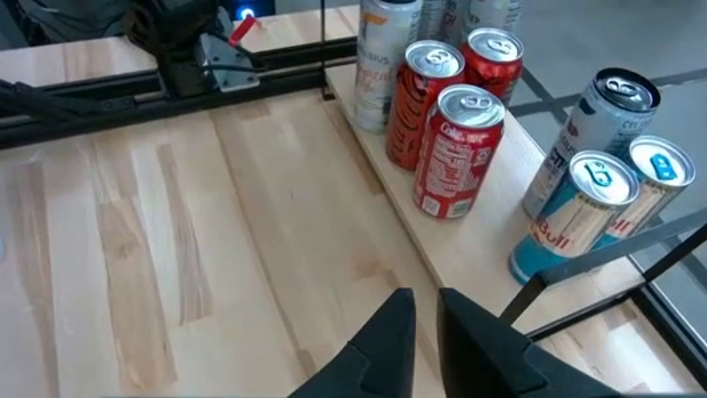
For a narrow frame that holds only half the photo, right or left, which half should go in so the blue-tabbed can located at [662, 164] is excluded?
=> left
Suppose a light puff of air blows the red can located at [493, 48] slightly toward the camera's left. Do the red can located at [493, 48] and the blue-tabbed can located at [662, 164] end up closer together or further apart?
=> further apart
